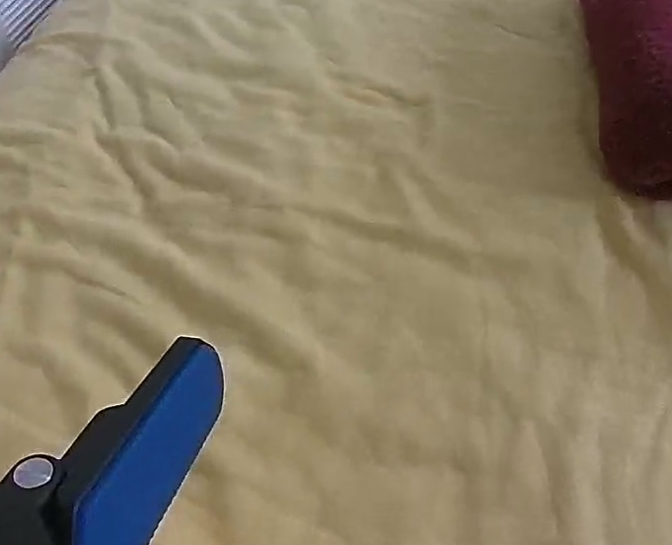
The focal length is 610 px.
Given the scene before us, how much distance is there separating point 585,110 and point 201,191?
27.3 centimetres

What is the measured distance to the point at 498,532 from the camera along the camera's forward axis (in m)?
0.260

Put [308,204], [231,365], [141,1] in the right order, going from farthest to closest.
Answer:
[141,1] → [308,204] → [231,365]

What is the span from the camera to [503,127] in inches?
15.39

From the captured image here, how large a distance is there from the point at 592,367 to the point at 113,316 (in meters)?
0.279

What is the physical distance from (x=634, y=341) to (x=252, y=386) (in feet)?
0.674

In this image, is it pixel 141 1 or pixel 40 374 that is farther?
pixel 141 1

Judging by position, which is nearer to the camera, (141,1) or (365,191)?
(365,191)

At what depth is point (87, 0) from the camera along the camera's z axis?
616 millimetres

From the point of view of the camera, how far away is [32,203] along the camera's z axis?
0.431 m

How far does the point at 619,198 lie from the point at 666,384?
12.6cm

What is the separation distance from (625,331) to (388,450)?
14.1cm

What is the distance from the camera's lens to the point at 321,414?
307 mm

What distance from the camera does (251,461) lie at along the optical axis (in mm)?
299

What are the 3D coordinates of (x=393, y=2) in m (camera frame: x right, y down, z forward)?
(0.045, -0.240, 0.501)

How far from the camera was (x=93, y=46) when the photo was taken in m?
0.544

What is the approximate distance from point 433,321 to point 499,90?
0.193 metres

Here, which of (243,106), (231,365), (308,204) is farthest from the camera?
(243,106)

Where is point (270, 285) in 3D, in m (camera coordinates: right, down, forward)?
(-0.038, 0.008, 0.352)

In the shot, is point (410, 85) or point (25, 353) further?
point (410, 85)

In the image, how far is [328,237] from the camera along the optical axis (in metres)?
0.365

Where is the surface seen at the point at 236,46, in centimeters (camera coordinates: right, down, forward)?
(-9.2, -19.1, 49.6)

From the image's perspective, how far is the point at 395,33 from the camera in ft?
1.548
